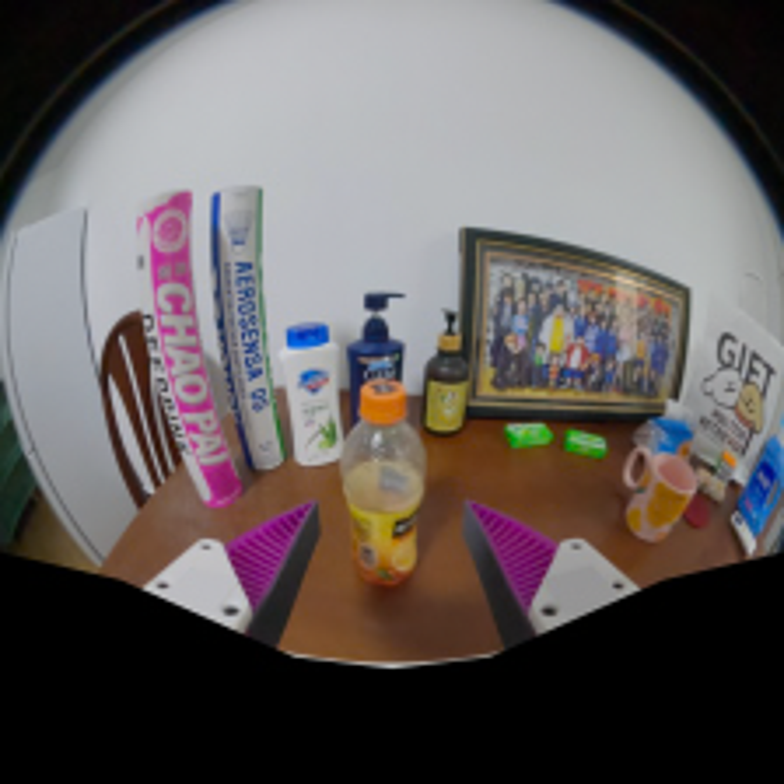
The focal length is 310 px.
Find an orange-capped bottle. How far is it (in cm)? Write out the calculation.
Pixel: (383, 491)
Edges: (344, 483), (425, 483)
Apparent span = 425 - 344 = 81 px
True span: about 5.9 cm
Depth = focal length * true span / apparent span = 310 * 5.9 / 81 = 22.6 cm
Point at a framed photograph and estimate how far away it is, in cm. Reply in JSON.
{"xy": [575, 337], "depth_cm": 51.9}
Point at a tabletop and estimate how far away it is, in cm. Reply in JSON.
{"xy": [211, 526], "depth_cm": 31.5}
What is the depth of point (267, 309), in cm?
62.2
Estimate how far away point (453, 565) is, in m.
0.294
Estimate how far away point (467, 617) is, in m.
0.230
